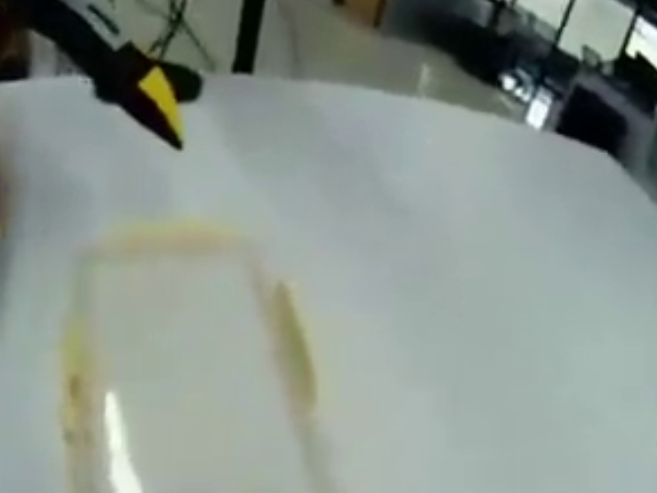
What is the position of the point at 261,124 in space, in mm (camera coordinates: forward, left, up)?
(426, 57, 113)

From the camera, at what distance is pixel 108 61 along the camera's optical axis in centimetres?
22.8

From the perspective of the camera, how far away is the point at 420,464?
8.34 inches

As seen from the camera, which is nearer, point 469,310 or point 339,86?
point 469,310

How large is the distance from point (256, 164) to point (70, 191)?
144 millimetres

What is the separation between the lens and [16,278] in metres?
0.21

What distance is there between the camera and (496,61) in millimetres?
4442

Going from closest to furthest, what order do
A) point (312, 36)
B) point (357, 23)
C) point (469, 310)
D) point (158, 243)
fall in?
point (158, 243) → point (469, 310) → point (312, 36) → point (357, 23)

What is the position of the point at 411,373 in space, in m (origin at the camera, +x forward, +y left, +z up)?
(0.254, -0.048, -0.067)

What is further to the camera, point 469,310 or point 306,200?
point 306,200

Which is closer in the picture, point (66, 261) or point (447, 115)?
point (66, 261)

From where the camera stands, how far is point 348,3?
446.5 centimetres

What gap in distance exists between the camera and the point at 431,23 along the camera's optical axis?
4.35 m

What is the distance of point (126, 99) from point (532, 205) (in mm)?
425

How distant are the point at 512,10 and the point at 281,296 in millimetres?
5030

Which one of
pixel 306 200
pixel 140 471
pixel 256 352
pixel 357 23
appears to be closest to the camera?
pixel 140 471

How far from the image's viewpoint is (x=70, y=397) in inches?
6.91

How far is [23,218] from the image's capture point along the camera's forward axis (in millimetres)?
248

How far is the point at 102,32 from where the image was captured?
22.3cm

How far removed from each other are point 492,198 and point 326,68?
105.17 inches

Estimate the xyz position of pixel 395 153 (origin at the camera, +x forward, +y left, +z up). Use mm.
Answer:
(463, -69, 92)

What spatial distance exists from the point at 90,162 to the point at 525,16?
5068 millimetres

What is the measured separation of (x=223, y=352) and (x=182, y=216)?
0.11 m
